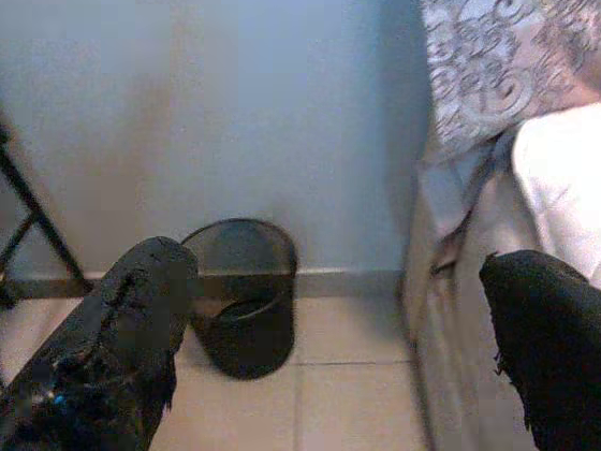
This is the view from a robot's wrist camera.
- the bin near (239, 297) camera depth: 95.9 centimetres.
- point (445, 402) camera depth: 63.2 centimetres.
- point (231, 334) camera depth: 78.5 centimetres.
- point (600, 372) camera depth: 6.3 centimetres.
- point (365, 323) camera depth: 89.2 centimetres.
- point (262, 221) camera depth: 85.5 centimetres.
